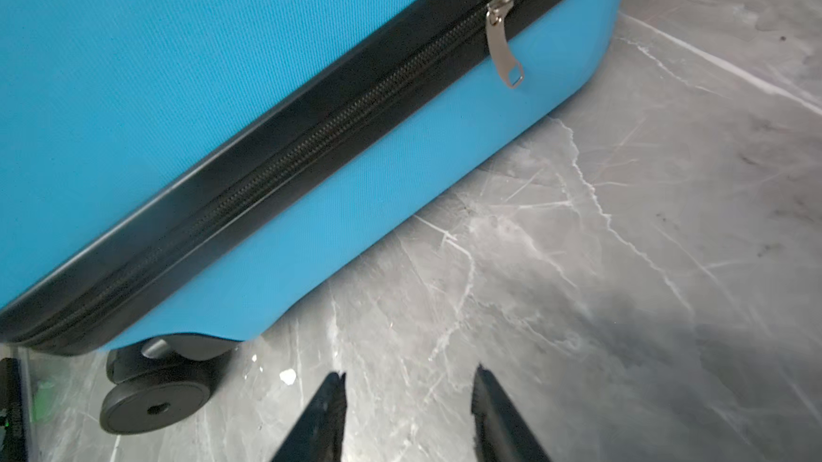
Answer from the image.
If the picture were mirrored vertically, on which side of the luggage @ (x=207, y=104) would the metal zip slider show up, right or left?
right
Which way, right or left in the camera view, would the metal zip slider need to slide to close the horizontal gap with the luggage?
left
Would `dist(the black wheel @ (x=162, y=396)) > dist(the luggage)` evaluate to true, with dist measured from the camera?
yes
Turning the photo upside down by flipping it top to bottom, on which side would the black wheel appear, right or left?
left
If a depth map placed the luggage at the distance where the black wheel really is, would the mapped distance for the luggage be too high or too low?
too high
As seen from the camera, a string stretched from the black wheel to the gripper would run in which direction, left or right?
right
